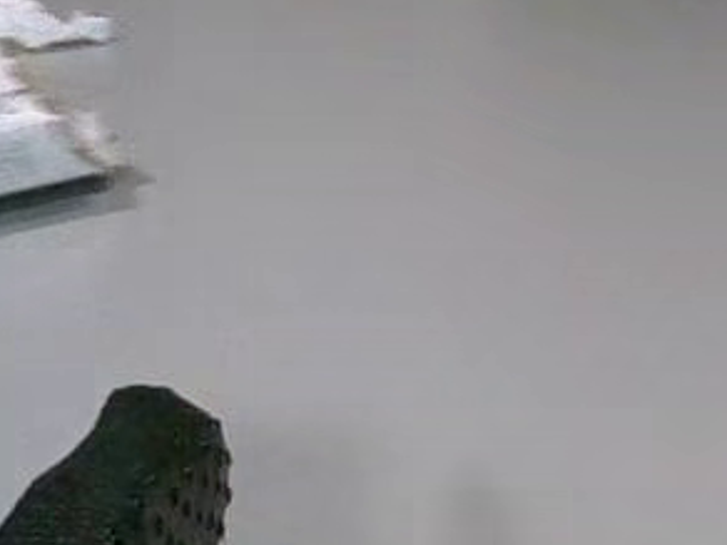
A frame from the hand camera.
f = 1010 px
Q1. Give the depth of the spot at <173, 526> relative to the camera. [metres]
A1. 0.084 metres.

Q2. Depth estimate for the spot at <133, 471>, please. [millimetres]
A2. 82 millimetres.

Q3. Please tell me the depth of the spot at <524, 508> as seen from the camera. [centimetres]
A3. 24.9 centimetres.

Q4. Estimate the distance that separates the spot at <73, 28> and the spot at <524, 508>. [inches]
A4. 15.9 inches.

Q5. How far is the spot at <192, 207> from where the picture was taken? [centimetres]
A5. 38.9 centimetres.

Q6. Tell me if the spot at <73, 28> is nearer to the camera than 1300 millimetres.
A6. Yes.

